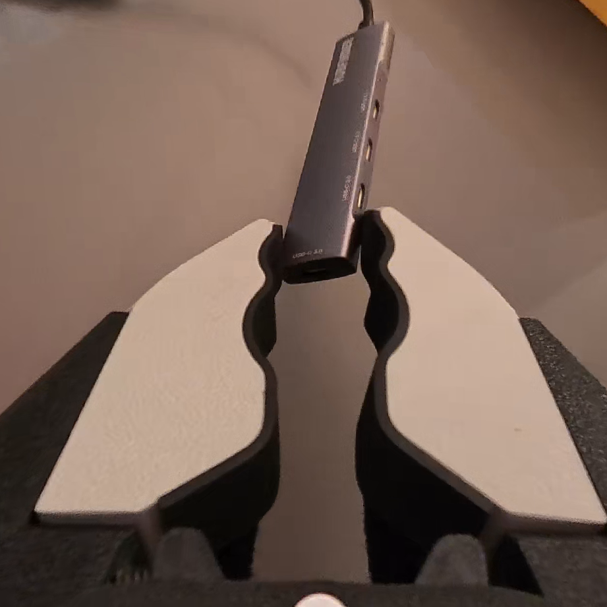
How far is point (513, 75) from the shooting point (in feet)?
0.845

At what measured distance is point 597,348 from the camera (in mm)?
217

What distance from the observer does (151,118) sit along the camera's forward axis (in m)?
0.210

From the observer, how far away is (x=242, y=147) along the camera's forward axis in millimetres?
214

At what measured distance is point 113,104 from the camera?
0.683ft

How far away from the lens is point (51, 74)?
20.7cm

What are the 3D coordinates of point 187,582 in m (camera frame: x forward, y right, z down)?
(0.056, -0.011, 0.027)

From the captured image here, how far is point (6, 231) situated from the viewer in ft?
0.608

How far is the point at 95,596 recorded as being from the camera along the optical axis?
5.5cm

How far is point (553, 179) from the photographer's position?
0.241 m
